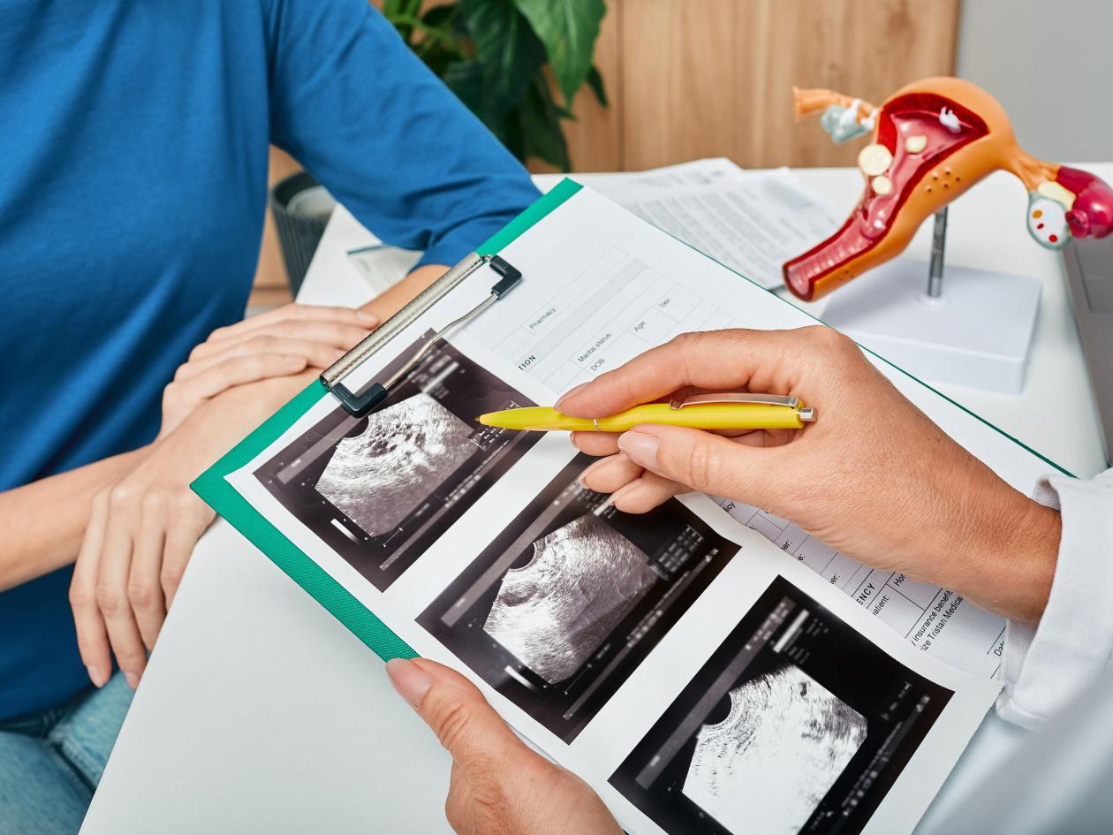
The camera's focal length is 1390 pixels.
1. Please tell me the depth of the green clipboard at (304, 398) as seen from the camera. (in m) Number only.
0.608
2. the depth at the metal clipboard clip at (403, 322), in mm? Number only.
628
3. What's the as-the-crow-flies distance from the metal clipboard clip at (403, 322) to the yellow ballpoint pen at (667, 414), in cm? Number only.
13.3
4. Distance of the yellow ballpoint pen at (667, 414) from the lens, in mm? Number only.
578
